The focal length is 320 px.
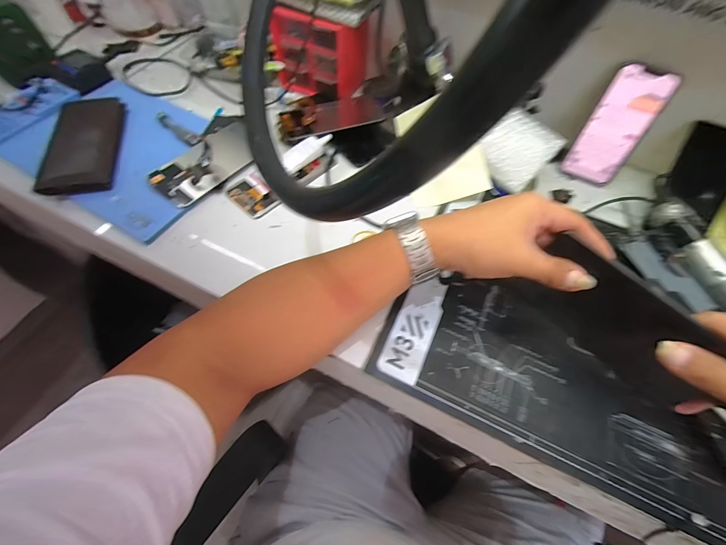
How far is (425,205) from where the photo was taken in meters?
0.45

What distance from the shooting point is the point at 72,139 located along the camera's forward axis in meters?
0.46

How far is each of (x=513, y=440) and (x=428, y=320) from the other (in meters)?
0.14

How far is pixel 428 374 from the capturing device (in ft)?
1.09

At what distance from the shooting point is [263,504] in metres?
0.44

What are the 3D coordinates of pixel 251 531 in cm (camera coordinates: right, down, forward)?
(-14.8, 34.5, 42.6)

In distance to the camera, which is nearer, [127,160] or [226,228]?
[226,228]

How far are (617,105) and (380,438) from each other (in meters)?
0.60

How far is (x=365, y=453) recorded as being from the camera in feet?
1.62

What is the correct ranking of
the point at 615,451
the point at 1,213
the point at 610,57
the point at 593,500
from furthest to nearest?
the point at 1,213, the point at 610,57, the point at 593,500, the point at 615,451

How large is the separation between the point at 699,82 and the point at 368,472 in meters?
0.70

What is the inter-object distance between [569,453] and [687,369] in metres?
0.12

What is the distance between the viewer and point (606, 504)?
13.67 inches

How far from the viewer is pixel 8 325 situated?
1.26 m

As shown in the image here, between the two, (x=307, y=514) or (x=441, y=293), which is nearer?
(x=441, y=293)

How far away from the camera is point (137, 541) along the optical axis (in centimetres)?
18.2

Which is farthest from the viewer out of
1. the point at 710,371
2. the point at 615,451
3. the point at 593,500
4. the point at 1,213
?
the point at 1,213

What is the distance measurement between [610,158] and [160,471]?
629 millimetres

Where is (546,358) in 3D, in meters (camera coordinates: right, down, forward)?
(0.199, 0.093, 0.346)

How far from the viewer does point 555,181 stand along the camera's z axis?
497 millimetres

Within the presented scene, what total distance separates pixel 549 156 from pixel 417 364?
0.33 meters

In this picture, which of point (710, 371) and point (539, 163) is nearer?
point (710, 371)

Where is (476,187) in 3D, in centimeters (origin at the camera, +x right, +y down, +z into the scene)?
(15.9, -11.9, 44.6)
